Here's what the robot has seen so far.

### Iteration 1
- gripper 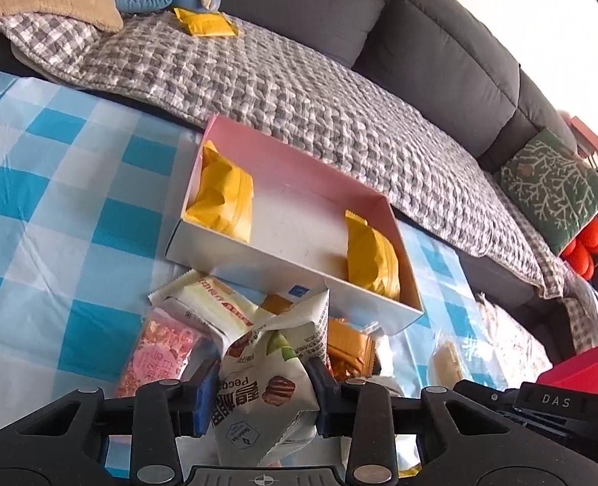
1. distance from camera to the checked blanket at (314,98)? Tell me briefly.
54.9cm or so.

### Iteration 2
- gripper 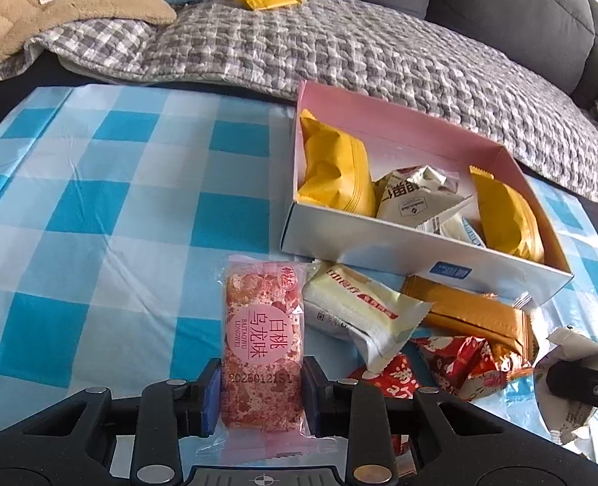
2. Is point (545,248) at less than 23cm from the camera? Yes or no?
no
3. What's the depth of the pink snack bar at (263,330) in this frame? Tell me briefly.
About 14.1cm.
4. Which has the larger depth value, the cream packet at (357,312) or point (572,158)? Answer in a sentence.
Point (572,158) is more distant.
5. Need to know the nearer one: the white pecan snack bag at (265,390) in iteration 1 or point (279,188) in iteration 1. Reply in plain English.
Should be the white pecan snack bag at (265,390) in iteration 1.
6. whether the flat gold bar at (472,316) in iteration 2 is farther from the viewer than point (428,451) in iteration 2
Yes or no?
yes
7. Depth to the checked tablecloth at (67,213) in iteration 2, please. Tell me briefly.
About 23.7cm from the camera.
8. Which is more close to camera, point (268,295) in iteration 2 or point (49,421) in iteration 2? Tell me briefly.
Should be point (49,421) in iteration 2.
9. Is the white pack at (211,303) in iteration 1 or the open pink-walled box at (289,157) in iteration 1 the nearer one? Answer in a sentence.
Pretty sure it's the white pack.
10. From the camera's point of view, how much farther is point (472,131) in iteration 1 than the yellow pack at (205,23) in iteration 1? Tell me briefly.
55.1cm farther.
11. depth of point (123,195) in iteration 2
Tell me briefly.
Roughly 26.0cm from the viewpoint.
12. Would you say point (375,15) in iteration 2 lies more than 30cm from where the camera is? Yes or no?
yes
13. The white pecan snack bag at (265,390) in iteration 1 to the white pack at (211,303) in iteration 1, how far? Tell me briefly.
About 16.1cm, straight-line.
